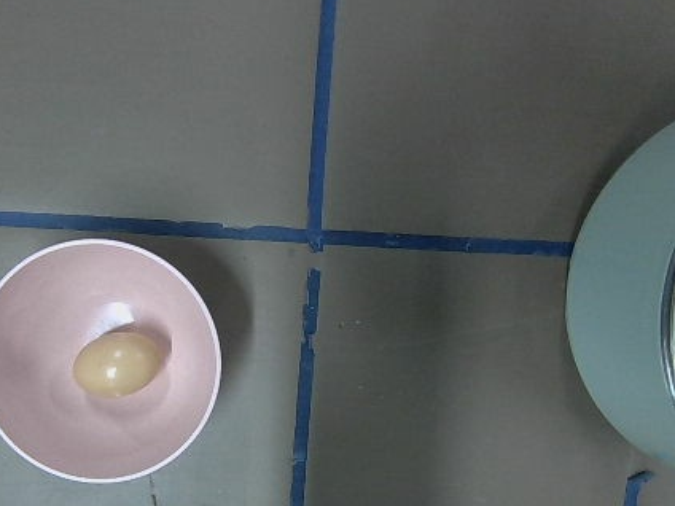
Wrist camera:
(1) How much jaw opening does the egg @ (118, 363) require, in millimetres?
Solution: 55 mm.
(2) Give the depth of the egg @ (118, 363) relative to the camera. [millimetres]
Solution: 464 mm.
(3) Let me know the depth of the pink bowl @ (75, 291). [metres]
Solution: 0.48 m.
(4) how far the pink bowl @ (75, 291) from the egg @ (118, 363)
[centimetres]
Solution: 6 cm.
